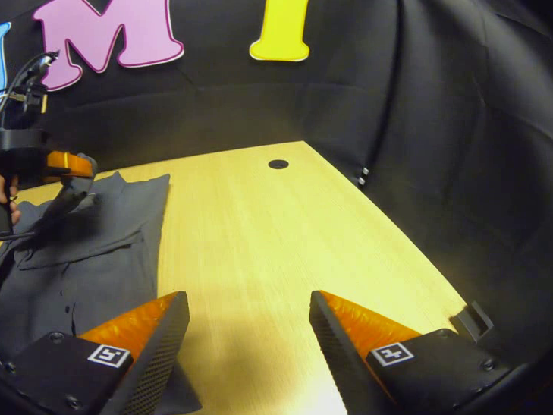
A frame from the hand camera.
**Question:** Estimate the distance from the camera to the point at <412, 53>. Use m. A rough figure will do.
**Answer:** 0.57 meters

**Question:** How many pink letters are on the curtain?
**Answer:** There is one pink letter.

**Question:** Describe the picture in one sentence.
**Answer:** A gripper with orange and black fingers is over a pale wooden table with dark grey cloth on its left side, in front of a black curtain with colourful letters.

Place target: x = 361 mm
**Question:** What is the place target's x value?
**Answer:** 361 mm

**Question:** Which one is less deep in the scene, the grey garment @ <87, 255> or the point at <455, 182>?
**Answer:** the grey garment @ <87, 255>

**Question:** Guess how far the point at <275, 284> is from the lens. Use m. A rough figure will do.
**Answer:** 0.35 meters

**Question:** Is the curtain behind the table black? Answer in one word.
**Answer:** Yes

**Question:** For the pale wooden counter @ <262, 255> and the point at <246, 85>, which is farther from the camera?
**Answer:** the point at <246, 85>

